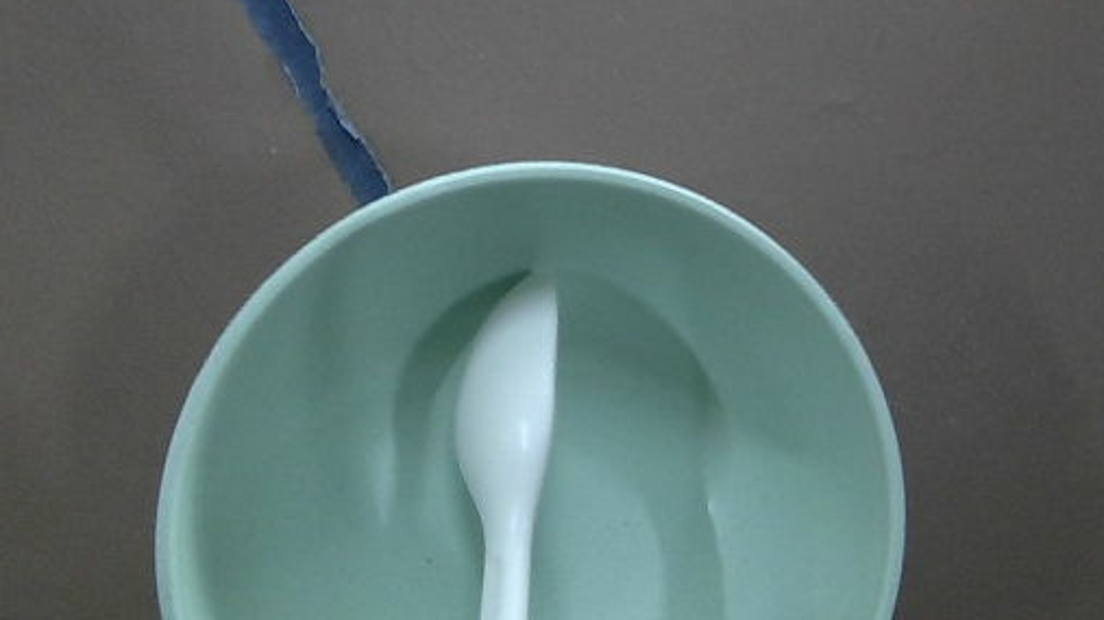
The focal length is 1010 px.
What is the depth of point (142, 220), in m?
0.220
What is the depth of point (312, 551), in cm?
20.9
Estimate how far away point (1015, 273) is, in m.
0.253
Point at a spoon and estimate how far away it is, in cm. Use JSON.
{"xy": [510, 377], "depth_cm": 21.3}
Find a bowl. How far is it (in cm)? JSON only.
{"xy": [721, 521], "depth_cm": 23.0}
